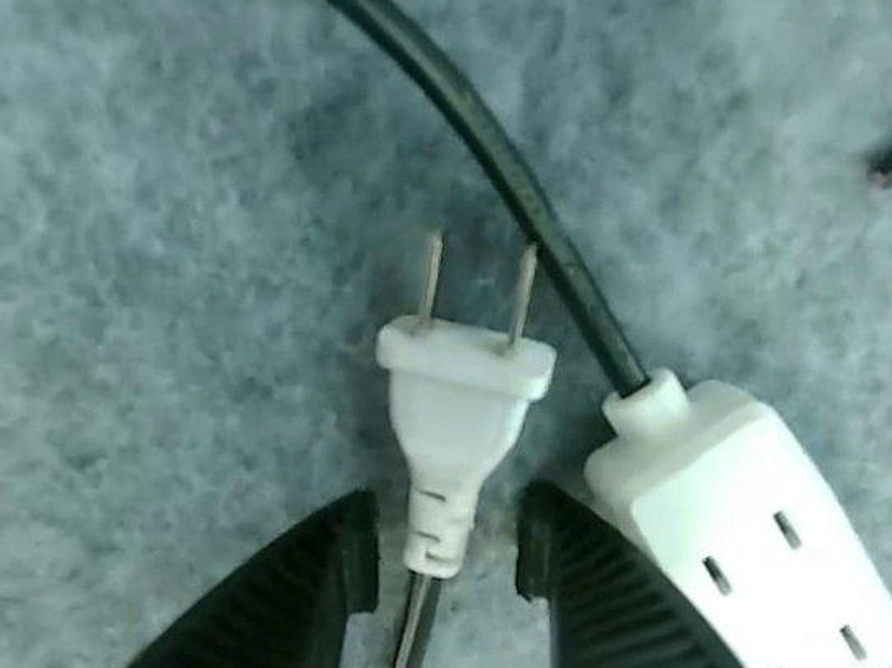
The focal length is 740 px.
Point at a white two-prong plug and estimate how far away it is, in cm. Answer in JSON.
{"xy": [459, 407], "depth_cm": 9.7}
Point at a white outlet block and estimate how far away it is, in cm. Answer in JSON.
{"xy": [747, 530], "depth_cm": 10.1}
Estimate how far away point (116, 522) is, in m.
0.115
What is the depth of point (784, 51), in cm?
10.2
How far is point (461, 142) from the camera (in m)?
0.103
